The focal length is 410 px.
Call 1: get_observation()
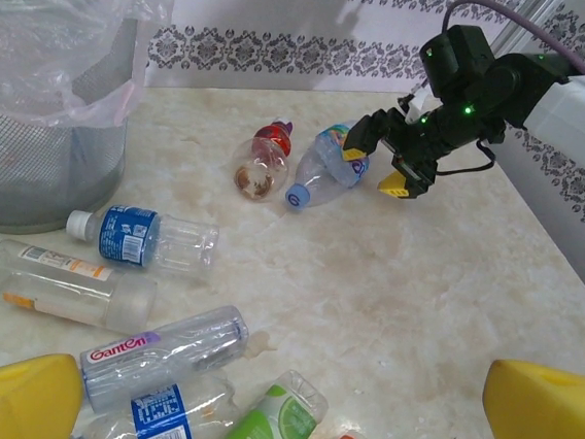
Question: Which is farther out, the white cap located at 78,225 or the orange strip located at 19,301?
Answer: the white cap

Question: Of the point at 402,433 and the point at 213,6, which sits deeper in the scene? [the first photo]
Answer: the point at 213,6

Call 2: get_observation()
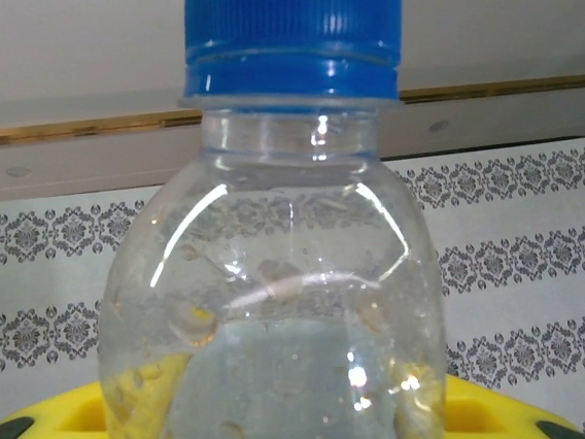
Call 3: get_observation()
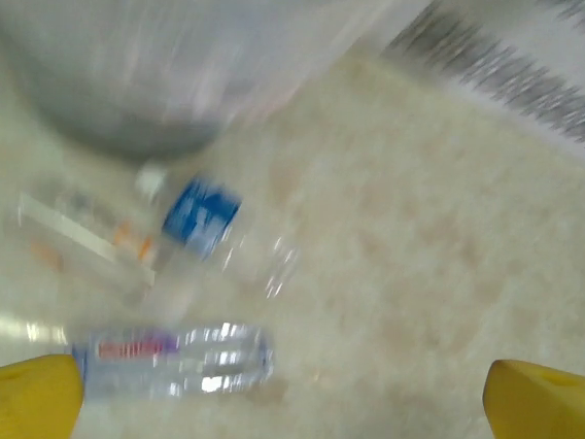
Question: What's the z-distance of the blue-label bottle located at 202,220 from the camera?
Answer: 339 millimeters

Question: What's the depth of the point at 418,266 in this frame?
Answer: 505 millimeters

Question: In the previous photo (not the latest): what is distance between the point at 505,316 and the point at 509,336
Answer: 29 millimeters

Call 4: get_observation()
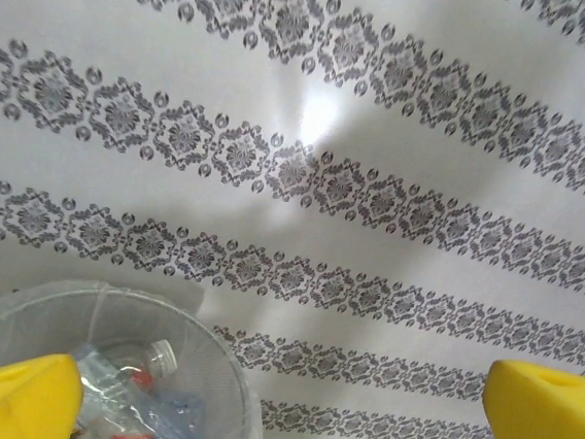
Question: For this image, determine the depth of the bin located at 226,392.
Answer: 426 millimeters

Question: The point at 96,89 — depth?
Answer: 361 millimeters

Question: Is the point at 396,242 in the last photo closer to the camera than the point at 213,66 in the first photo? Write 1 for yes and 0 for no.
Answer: 1

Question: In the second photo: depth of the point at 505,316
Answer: 590 millimeters

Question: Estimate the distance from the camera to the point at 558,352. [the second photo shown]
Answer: 581 millimeters

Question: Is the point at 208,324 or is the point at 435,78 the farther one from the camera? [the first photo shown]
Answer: the point at 435,78

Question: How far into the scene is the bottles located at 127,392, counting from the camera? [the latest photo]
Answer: 437 millimeters

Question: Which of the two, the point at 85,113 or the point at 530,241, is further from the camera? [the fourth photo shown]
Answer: the point at 530,241

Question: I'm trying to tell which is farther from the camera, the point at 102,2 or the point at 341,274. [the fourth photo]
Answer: the point at 341,274

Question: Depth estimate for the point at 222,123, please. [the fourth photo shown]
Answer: 400 millimeters

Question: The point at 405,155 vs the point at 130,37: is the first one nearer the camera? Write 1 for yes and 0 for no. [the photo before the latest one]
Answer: 0

